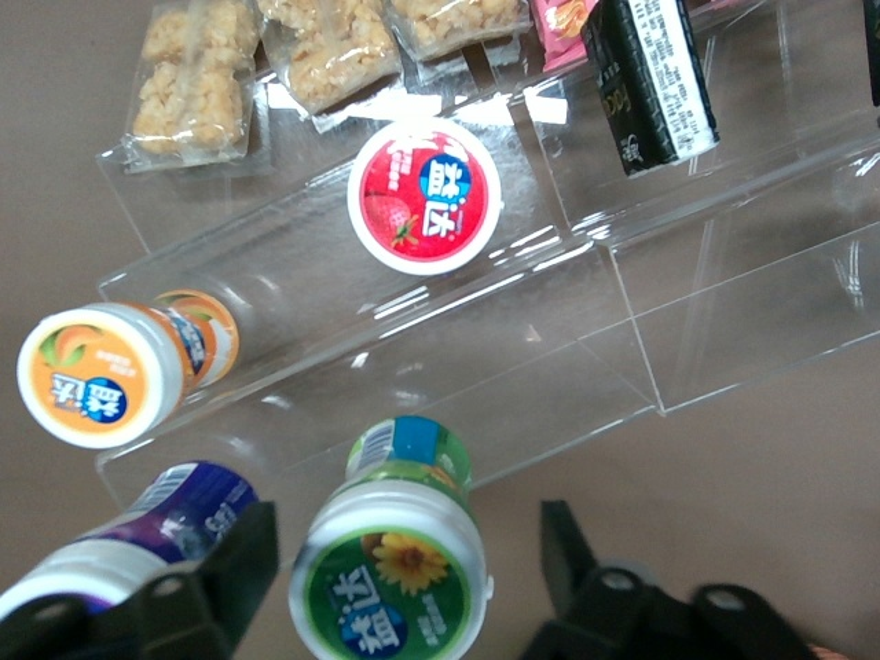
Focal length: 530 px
Would packing the blue-lidded bottle near (x=123, y=550) away shrink the tally of items left of the gripper in the camera's view?
yes

If the camera had to face away from the blue-lidded bottle near (x=123, y=550), which way would it rotate, left or right?
right

